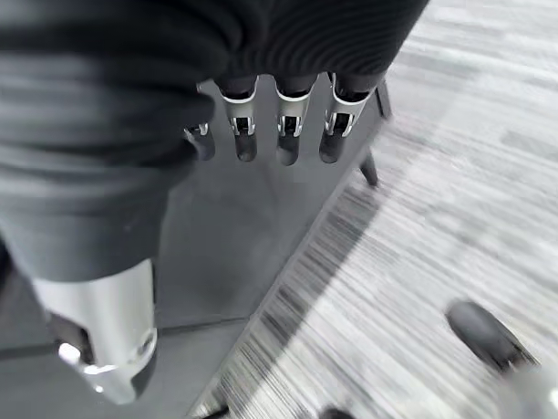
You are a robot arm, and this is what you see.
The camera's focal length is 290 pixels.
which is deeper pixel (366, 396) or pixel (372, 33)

Probably pixel (366, 396).

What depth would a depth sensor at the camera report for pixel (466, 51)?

Looks like 0.698 m.

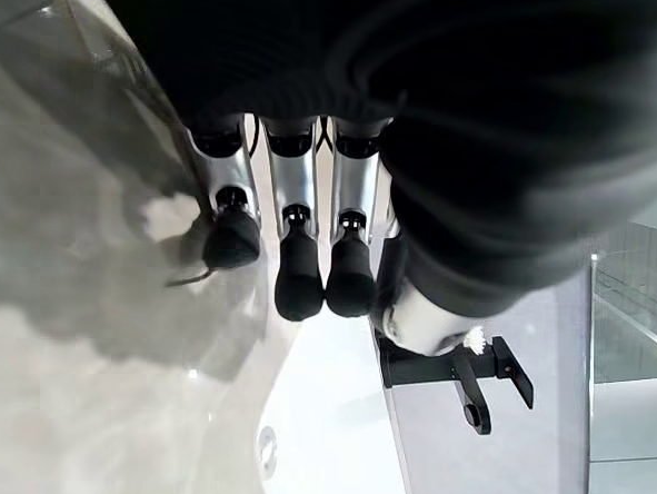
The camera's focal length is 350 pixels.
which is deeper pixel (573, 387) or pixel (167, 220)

Probably pixel (573, 387).

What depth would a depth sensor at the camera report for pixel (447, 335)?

Looks like 0.092 m.

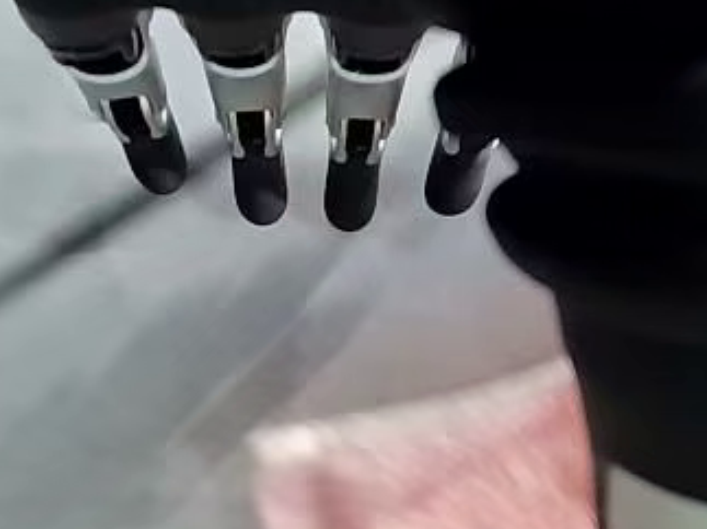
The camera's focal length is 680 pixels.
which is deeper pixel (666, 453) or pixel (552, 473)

Probably pixel (552, 473).

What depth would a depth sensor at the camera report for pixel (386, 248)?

Looks like 0.241 m.

